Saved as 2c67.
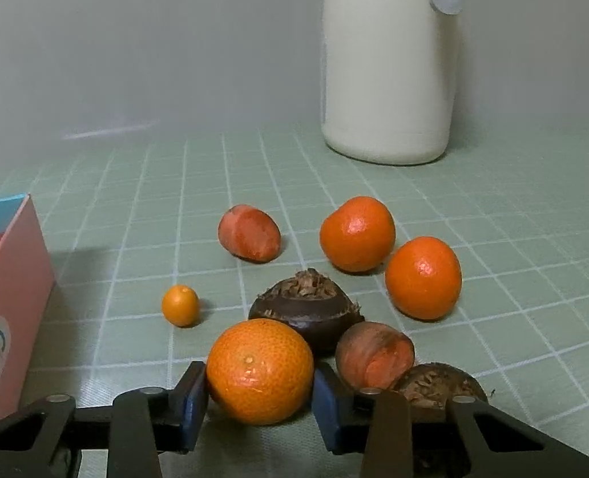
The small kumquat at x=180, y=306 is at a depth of 19.1 centimeters.
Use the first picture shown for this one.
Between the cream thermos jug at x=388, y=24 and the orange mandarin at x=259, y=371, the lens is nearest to the orange mandarin.
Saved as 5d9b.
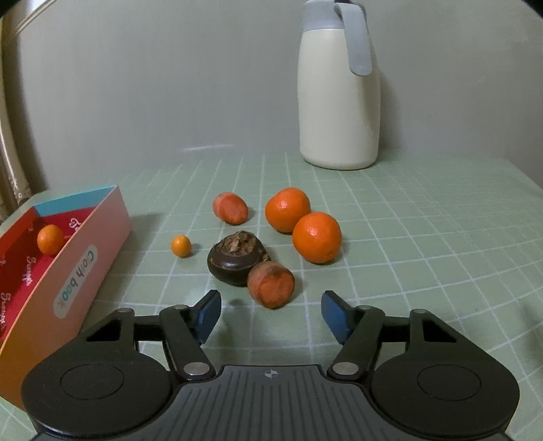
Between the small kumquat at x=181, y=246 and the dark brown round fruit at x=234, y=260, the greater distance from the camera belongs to the small kumquat.
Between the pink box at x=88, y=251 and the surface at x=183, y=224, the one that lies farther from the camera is the surface at x=183, y=224.
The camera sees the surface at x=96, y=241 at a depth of 19.1 centimeters.
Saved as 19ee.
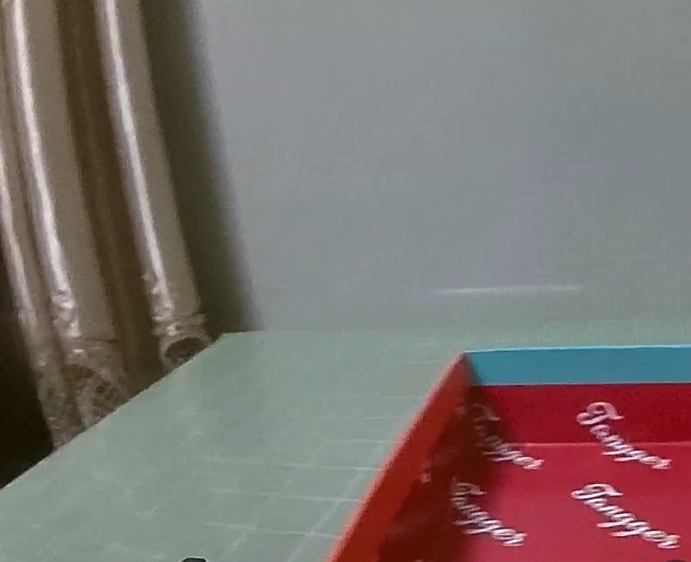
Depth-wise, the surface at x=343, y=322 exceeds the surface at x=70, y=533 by 37.1 centimeters.
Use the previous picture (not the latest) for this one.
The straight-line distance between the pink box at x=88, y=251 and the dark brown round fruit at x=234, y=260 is 13.2 centimeters.
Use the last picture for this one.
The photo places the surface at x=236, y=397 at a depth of 52.4 centimeters.
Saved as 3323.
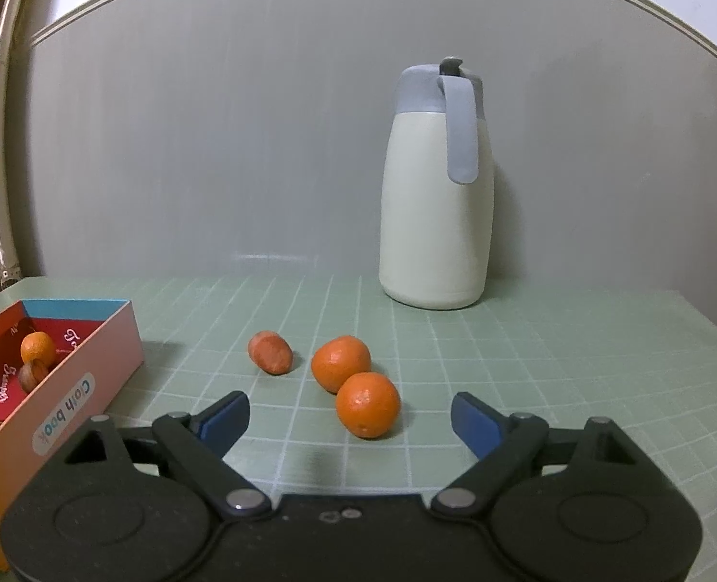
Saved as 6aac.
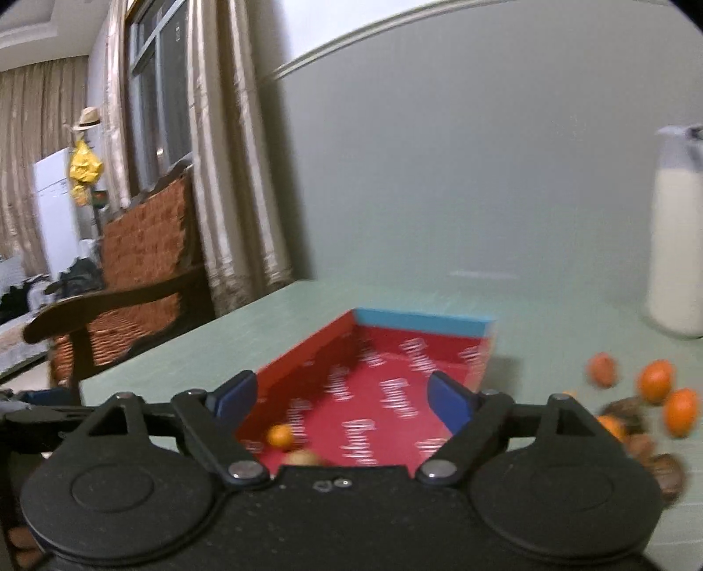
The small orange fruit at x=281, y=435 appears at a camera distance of 24.5 centimeters.
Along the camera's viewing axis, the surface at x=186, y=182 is 83.7 centimeters out.
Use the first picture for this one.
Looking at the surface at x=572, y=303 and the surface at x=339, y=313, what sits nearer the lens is the surface at x=339, y=313.
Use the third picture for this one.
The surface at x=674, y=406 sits 31.9 centimeters from the camera.
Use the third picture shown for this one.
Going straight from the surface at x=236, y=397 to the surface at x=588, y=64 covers 41.5 centimeters.
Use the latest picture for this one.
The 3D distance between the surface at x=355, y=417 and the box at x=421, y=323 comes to 12.4 centimeters.
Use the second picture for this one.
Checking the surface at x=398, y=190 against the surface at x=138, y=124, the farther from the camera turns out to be the surface at x=138, y=124.
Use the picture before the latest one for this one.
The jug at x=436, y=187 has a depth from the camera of 33.4 centimeters.
